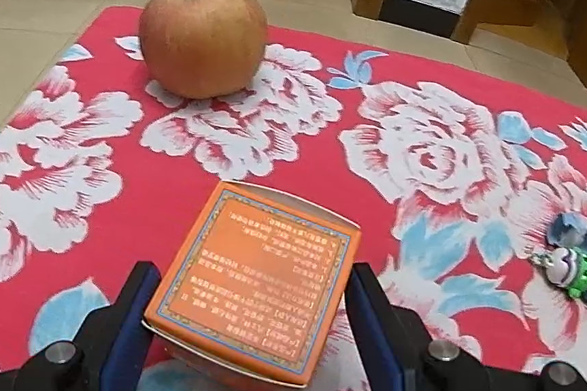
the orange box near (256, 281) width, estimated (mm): 43
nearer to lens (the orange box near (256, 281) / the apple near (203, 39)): orange box
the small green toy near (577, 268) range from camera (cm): 16
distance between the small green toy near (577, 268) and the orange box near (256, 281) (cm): 18
